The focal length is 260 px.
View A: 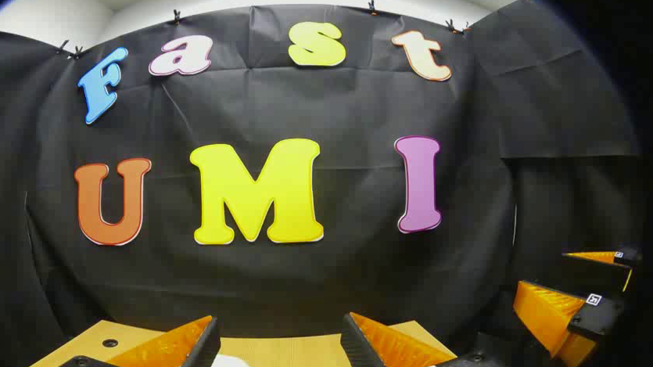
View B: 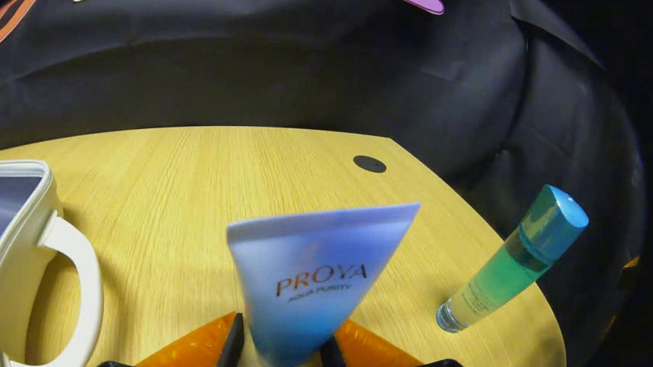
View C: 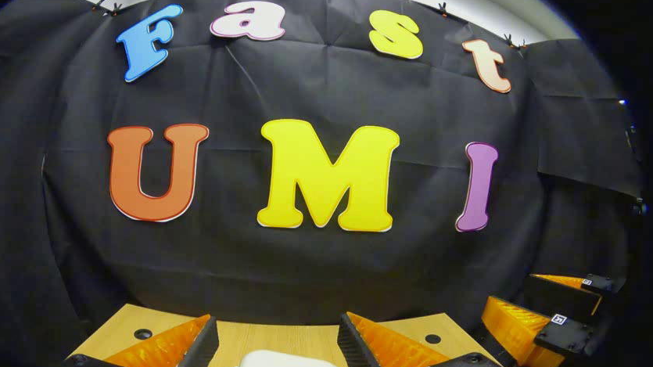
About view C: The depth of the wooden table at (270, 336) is 53 cm.
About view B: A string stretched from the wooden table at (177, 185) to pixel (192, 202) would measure 4 cm.
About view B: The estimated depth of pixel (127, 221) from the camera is 17 cm.
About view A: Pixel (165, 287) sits 52 cm from the camera.
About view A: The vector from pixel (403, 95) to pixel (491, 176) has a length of 42 cm.
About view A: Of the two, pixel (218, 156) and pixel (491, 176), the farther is pixel (491, 176).
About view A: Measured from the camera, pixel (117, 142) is 56 cm away.
